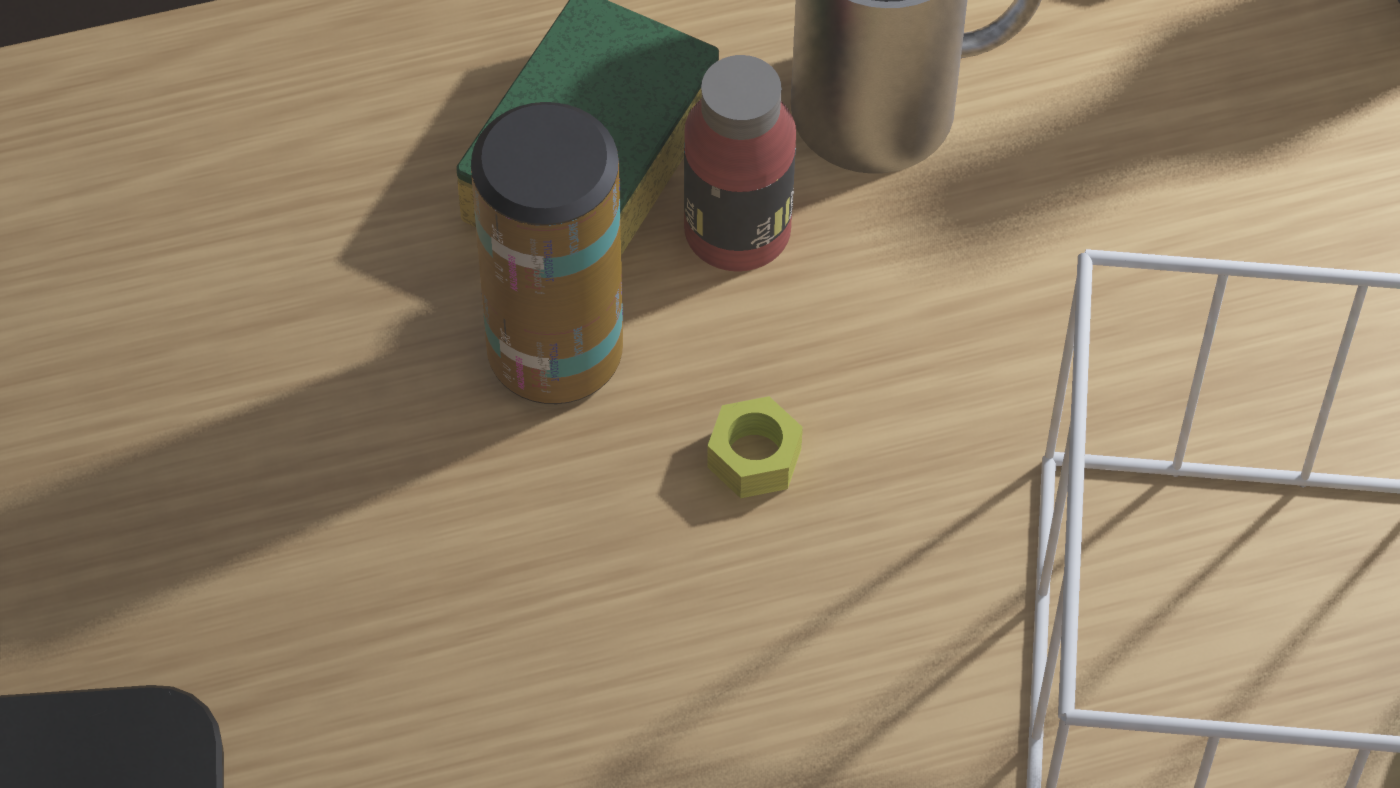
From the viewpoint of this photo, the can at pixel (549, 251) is 1.29 m away.
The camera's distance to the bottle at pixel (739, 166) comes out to 1.36 m.
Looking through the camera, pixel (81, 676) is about 1.33 m away.
